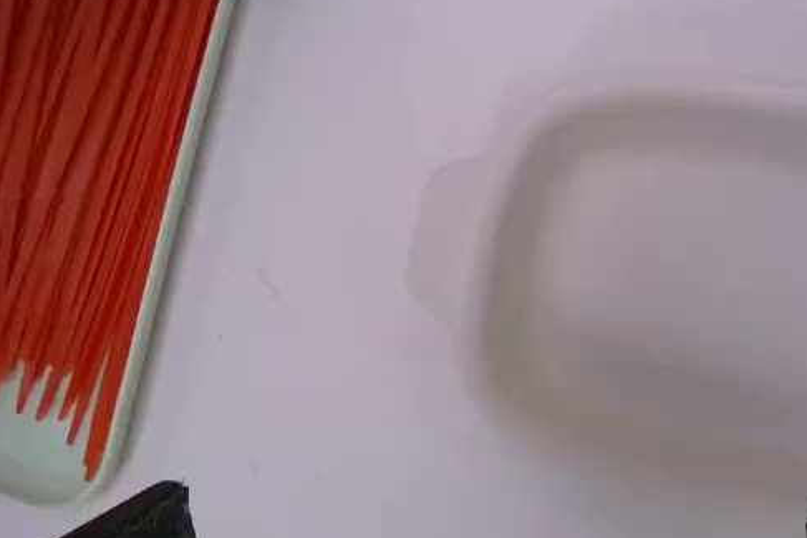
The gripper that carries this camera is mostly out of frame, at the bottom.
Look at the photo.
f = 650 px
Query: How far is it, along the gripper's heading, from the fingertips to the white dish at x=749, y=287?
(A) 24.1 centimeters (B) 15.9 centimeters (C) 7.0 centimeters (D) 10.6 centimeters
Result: B
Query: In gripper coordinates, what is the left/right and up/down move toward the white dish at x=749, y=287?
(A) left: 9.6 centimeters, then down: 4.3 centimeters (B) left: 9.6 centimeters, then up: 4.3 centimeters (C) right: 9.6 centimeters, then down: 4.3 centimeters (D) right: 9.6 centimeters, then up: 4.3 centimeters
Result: C
